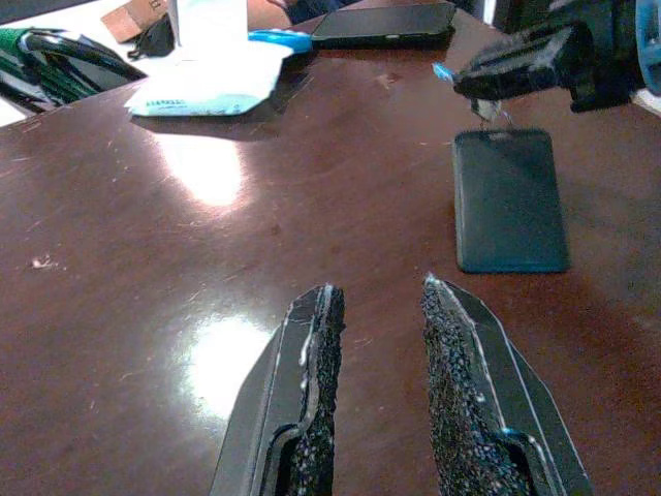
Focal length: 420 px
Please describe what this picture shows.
The picture shows a pair of dark gripper jaws over a glossy brown table, with a dark flat rectangular object and another black gripper at the right, and a white packet, a phone-like black object and cables in the background.
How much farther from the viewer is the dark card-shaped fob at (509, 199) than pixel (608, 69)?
Approximately 6.3 centimetres.
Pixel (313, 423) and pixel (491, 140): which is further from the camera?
Pixel (491, 140).
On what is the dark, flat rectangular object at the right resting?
On a brown tabletop
